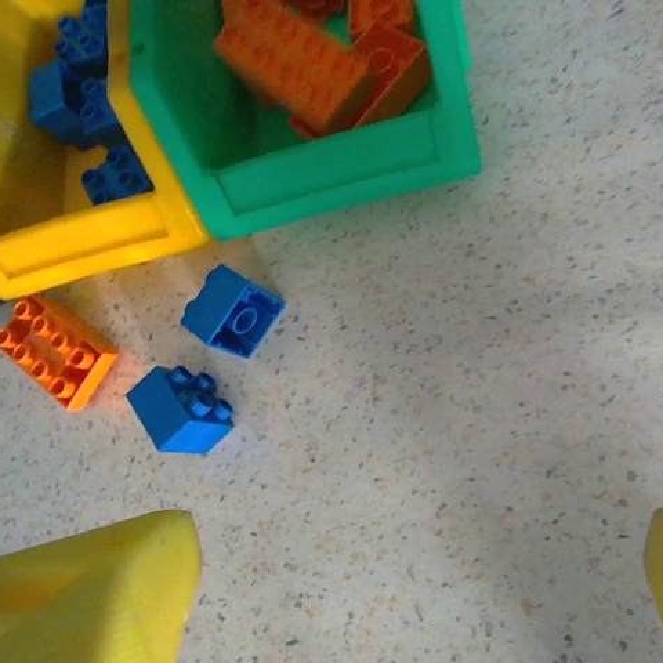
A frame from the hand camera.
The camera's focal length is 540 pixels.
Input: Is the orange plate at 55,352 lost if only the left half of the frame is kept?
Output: No
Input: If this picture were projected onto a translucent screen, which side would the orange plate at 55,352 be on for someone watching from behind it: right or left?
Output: Right
